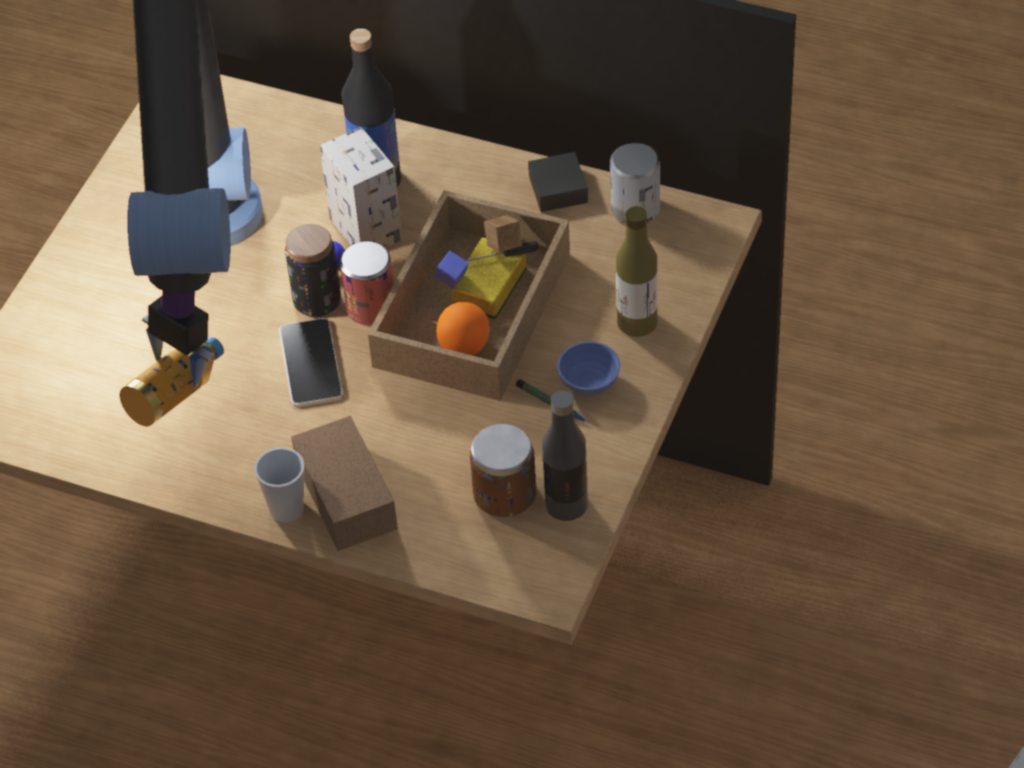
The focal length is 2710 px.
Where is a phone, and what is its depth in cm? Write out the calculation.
Position in the image: (310, 362)
Edges: (285, 366), (336, 358)
Size in pixels = √((336 − 285)² + (366 − 358)²) = 52 px
True size ≈ 7.6 cm
Depth = focal length × true size / size in pixels = 2710 × 7.6 / 52 = 396.1 cm
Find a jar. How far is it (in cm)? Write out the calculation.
Position in the image: (312, 270)
Edges: (306, 224), (319, 315)
Size in pixels = √((319 − 306)² + (315 − 224)²) = 92 px
True size ≈ 14.2 cm
Depth = focal length × true size / size in pixels = 2710 × 14.2 / 92 = 418.3 cm
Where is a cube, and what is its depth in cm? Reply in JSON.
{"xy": [503, 233], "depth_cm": 399.2}
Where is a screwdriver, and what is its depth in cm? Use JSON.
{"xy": [514, 251], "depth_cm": 401.3}
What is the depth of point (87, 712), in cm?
453.2
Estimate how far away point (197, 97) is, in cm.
352.4
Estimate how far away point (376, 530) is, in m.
3.745
